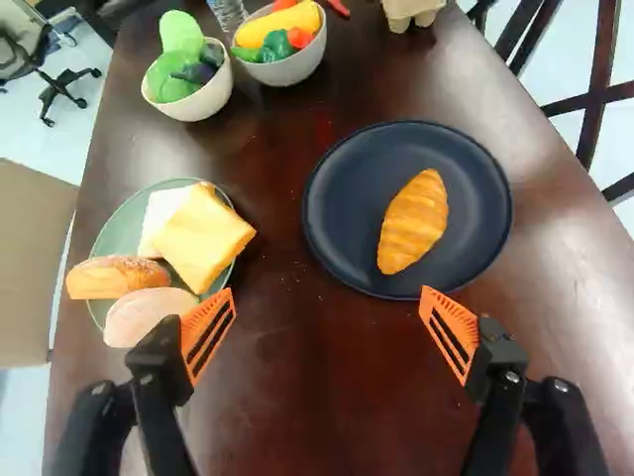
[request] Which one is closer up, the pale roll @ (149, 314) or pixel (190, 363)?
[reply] Pixel (190, 363) sits closer.
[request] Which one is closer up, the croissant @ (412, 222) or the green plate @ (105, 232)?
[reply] The croissant sits closer.
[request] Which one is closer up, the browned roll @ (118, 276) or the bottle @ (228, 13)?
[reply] The browned roll sits closer.
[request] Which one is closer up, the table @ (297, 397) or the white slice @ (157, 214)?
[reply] The table sits closer.
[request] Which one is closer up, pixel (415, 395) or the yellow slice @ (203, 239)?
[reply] Pixel (415, 395) sits closer.
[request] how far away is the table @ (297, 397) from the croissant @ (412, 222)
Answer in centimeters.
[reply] It comes to 23.7 centimeters.
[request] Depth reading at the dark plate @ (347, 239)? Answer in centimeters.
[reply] Looks like 31.3 centimeters.
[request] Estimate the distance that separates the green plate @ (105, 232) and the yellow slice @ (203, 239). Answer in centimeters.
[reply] Best guess: 21.0 centimeters.
